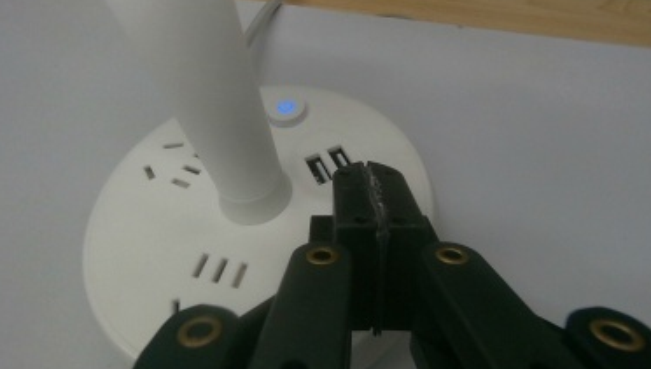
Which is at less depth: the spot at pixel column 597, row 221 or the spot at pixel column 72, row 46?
the spot at pixel column 597, row 221
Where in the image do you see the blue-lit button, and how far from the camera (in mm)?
column 286, row 109, 148mm
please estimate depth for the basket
not in frame
